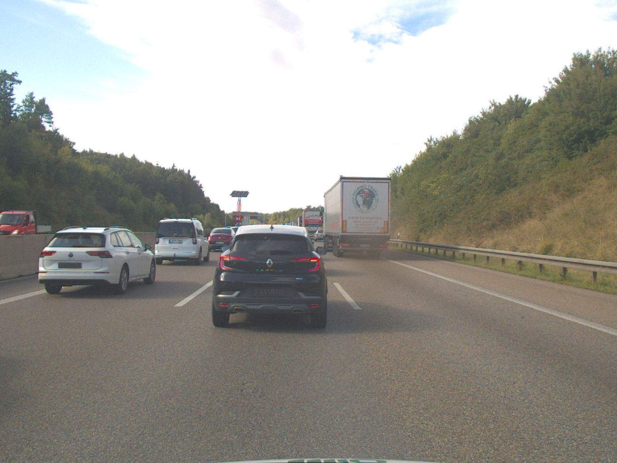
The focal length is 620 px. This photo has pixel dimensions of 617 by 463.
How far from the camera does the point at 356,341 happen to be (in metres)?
8.48

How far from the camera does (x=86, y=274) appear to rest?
13041mm

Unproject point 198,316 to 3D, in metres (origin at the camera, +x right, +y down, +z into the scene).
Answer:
(-1.92, 1.41, 10.86)

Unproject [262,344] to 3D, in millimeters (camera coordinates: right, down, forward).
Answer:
(-610, 1429, 8272)

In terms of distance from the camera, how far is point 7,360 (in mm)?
7096

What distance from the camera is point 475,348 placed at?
8.19m

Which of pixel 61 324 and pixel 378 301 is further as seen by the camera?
pixel 378 301

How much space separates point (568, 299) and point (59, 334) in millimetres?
10749

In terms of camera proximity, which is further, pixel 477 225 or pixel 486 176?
pixel 486 176

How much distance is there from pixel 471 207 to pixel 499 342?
41822 mm

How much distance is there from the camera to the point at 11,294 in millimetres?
13705

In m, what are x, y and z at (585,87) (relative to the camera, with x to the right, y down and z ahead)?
(20.76, -10.31, 46.76)

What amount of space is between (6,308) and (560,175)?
35.9 metres

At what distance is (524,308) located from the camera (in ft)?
40.6

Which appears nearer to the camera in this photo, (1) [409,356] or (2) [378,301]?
(1) [409,356]

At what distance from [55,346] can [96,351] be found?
2.33 feet

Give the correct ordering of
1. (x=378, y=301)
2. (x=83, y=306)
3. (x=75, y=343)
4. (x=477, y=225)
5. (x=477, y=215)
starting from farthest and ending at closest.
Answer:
1. (x=477, y=215)
2. (x=477, y=225)
3. (x=378, y=301)
4. (x=83, y=306)
5. (x=75, y=343)

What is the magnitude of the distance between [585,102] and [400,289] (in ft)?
119

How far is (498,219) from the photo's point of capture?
39227mm

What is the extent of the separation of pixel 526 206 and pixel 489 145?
32508 mm

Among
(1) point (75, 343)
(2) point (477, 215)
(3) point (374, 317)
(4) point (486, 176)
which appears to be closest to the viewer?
(1) point (75, 343)

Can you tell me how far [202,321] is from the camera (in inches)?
401

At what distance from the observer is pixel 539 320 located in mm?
10912
